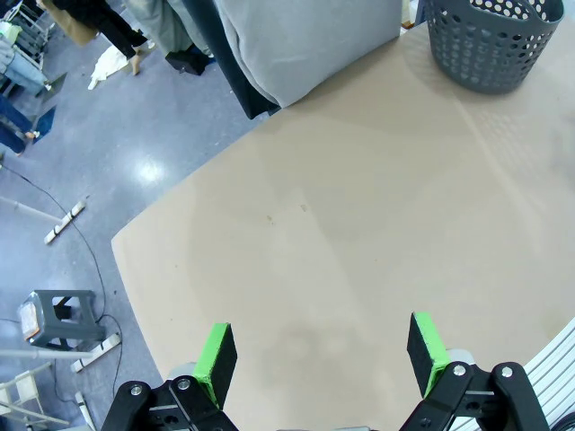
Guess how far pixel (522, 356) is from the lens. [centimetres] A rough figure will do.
35 cm.

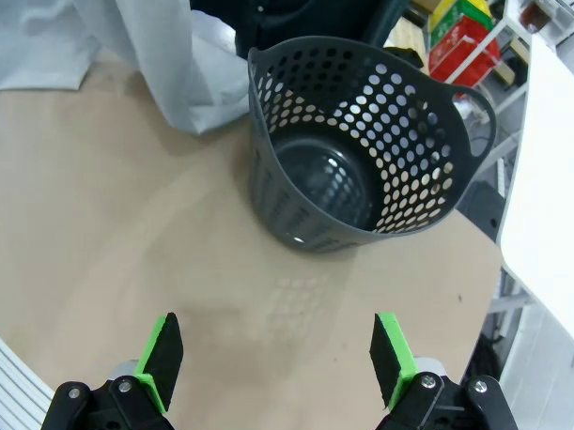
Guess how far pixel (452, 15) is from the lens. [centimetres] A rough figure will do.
181 cm.

